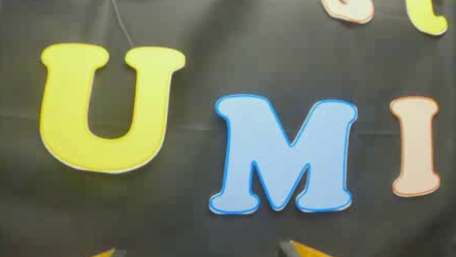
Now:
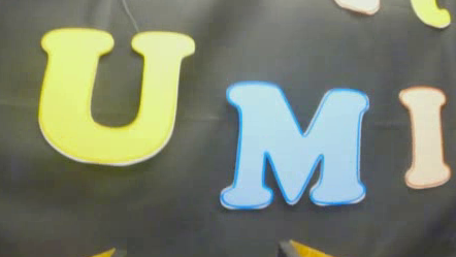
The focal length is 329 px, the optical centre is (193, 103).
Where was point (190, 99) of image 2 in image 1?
[183, 110]
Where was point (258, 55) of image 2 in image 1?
[248, 67]
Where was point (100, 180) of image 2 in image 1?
[98, 185]
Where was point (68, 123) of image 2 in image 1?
[66, 134]
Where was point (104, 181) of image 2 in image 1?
[102, 186]
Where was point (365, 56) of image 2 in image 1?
[356, 66]
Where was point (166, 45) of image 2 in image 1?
[158, 60]
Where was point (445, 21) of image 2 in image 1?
[441, 28]
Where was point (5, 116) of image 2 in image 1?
[9, 126]
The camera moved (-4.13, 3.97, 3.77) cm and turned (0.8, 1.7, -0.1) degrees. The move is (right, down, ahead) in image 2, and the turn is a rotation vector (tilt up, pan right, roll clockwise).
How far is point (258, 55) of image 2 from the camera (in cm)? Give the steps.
Match in image 1: (248, 67)
Lens distortion: too large to triangulate
Depth ~ 73.1 cm
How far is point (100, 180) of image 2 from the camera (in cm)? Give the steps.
Match in image 1: (98, 185)
Lens distortion: too large to triangulate
Depth ~ 62.4 cm
